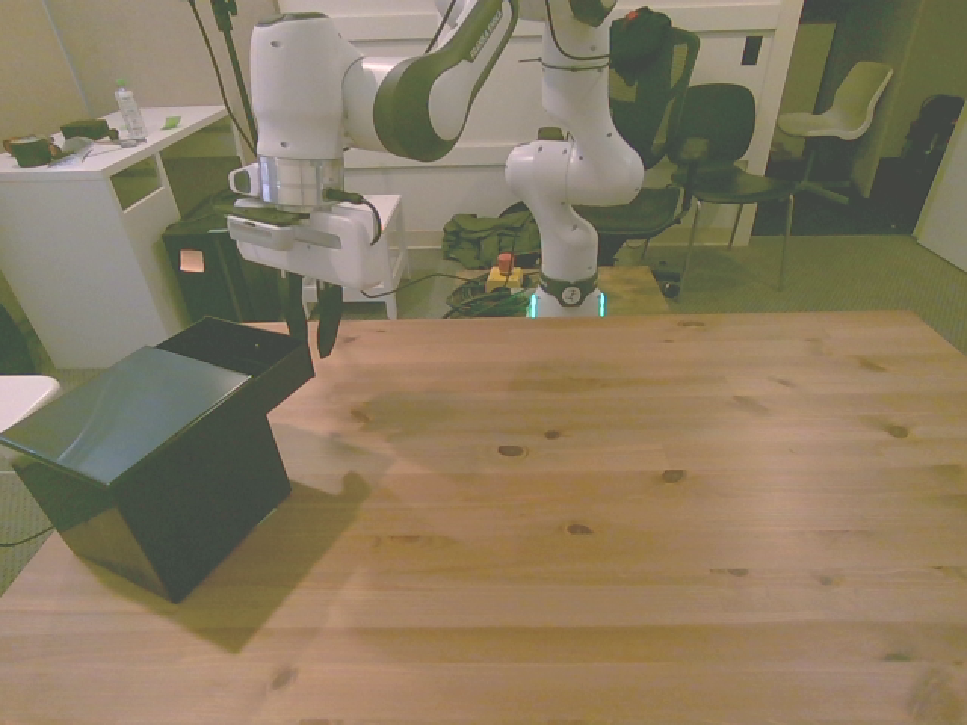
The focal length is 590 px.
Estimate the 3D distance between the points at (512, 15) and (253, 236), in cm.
38.6
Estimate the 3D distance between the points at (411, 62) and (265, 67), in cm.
13.5
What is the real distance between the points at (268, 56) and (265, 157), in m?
0.090
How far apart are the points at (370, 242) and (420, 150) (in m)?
0.106
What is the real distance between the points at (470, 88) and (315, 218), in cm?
21.1
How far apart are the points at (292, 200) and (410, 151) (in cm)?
12.8
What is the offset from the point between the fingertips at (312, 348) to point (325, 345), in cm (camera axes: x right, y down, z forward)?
2.4, -0.3, -2.7
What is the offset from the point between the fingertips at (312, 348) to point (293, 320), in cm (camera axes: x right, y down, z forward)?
-1.9, -3.2, -0.6
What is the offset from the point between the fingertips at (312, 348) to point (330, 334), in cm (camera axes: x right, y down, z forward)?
2.9, -1.5, -2.9
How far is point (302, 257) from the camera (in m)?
0.632
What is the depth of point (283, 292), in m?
0.678
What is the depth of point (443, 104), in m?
0.573
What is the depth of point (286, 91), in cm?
54.7
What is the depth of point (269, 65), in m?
0.542
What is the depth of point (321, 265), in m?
0.620
